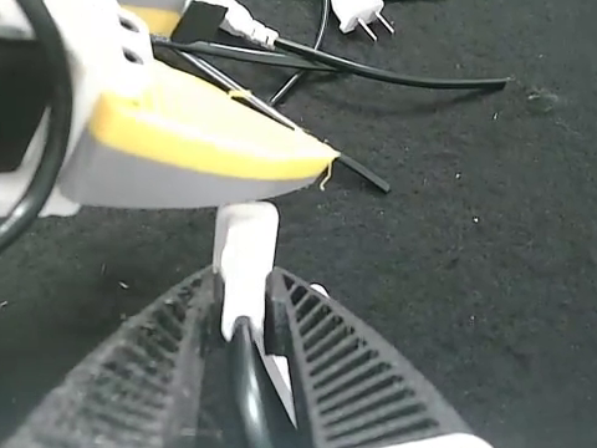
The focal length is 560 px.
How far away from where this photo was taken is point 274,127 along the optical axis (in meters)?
0.13

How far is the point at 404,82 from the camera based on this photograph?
26.4 centimetres

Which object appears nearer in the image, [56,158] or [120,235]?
[56,158]

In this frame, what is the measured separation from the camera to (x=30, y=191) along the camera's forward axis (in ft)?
0.31

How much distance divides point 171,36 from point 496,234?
0.16 metres

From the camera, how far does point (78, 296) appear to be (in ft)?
0.66

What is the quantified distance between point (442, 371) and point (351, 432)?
0.468 ft

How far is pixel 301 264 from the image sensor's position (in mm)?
224

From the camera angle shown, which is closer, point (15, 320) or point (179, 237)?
point (15, 320)

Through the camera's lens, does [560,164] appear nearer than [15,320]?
No

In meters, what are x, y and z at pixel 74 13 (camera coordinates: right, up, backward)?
(-0.038, 0.035, -0.093)

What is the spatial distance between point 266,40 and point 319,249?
0.10 meters

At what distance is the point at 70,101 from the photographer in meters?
0.09

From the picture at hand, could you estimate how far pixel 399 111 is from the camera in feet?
0.88

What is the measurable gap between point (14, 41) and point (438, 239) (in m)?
0.19

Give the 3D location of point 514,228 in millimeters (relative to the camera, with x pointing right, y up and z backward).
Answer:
(96, -2, -253)

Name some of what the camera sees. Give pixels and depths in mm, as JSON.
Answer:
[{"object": "white plug", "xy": [243, 244], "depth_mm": 130}]

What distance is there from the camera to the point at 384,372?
0.314 feet
